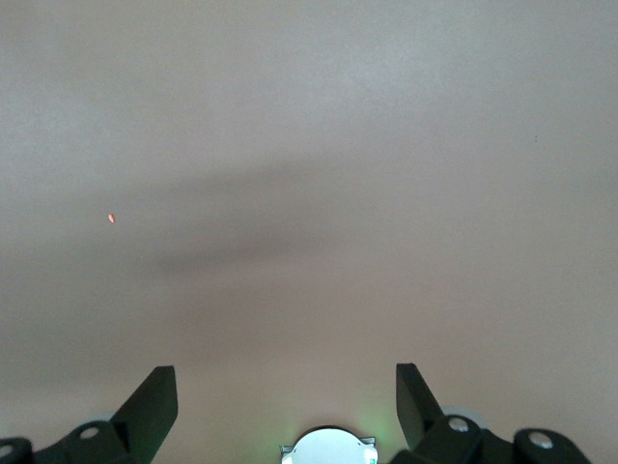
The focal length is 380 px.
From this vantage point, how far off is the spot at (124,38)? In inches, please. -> 20.1 in
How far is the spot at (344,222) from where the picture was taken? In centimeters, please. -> 58.9 cm
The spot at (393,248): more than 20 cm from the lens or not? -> Yes
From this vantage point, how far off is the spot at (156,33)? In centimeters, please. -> 50.8 cm
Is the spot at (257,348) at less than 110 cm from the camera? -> Yes
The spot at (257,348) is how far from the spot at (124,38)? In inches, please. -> 20.5 in
